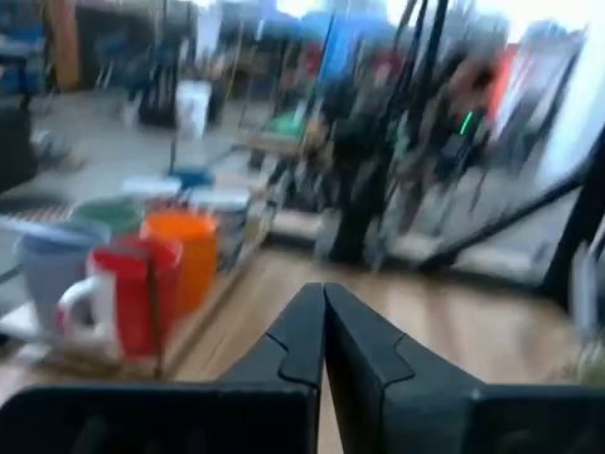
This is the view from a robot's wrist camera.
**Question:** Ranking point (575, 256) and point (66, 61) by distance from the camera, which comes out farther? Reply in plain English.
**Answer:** Point (66, 61) is further away.

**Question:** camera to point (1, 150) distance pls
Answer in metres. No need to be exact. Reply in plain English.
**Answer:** Depth: 3.1 m.

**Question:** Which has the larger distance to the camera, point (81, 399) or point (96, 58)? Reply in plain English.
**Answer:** Point (96, 58) sits farther back.

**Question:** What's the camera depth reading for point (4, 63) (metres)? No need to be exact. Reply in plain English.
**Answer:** Somewhere near 3.7 m.

